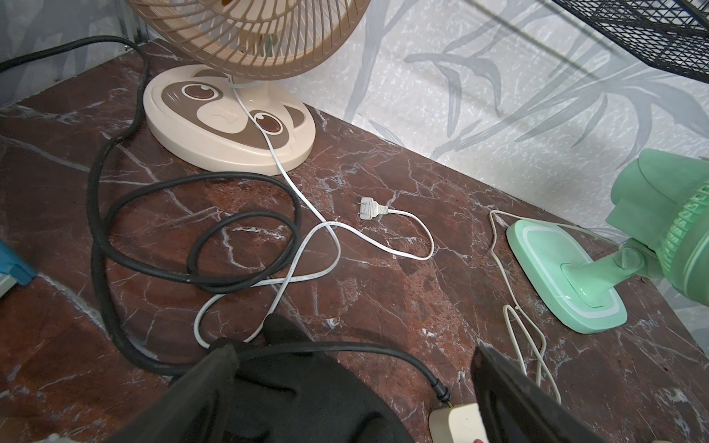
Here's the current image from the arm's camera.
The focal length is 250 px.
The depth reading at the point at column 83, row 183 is 0.235 m.
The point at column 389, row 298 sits 0.288 m from the camera.
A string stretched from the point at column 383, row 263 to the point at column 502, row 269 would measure 0.213 m.
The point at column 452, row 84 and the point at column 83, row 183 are 0.527 m apart.
